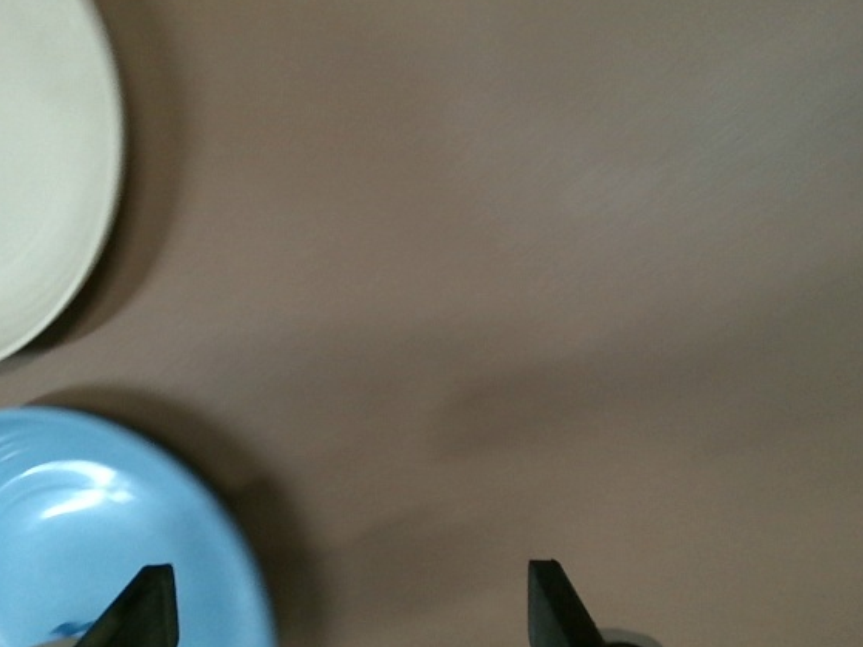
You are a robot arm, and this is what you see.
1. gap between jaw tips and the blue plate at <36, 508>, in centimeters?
17.5 centimeters, roughly.
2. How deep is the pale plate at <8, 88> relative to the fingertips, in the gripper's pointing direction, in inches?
The pale plate at <8, 88> is 3.5 inches ahead.
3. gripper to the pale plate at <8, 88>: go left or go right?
For the pale plate at <8, 88>, it's left.
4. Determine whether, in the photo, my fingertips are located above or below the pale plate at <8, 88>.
In the photo, the fingertips are below the pale plate at <8, 88>.
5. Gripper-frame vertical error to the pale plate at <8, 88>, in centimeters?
You'd move 15.5 centimeters up.
